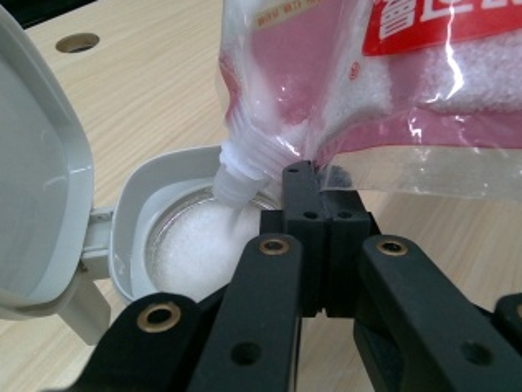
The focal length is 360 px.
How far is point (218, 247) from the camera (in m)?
0.146
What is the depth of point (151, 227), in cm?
14.8
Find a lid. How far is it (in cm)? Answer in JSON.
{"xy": [15, 156], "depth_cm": 11.1}
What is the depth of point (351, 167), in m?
0.094
